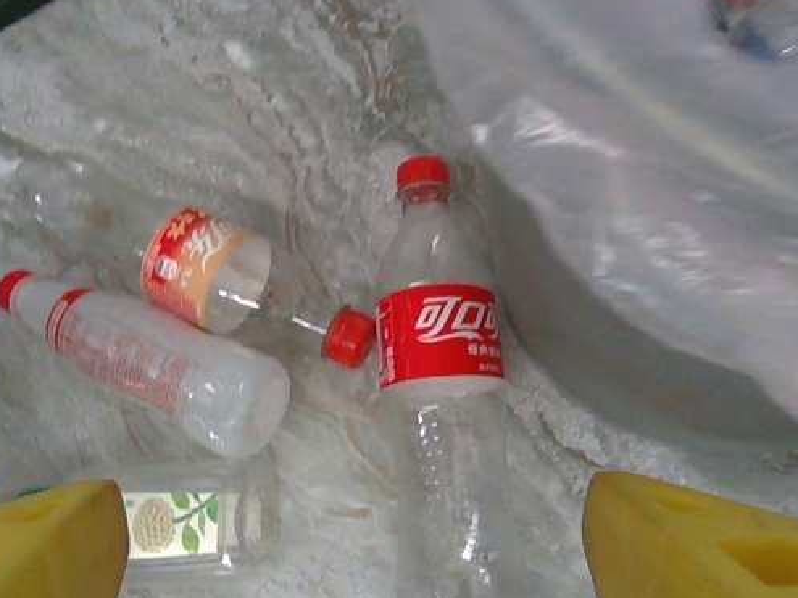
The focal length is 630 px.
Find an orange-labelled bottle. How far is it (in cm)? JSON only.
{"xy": [210, 269], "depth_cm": 33.2}
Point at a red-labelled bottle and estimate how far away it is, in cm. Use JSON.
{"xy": [440, 416], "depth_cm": 28.7}
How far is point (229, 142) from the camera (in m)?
0.433
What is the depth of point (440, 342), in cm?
29.5
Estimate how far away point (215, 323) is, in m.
0.343
